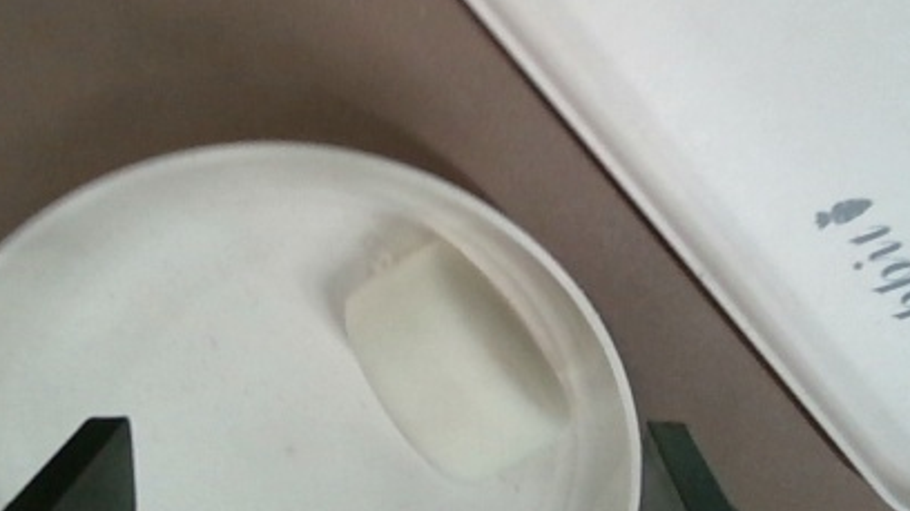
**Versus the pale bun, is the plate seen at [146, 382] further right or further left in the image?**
left

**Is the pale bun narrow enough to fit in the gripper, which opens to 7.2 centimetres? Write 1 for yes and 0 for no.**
1

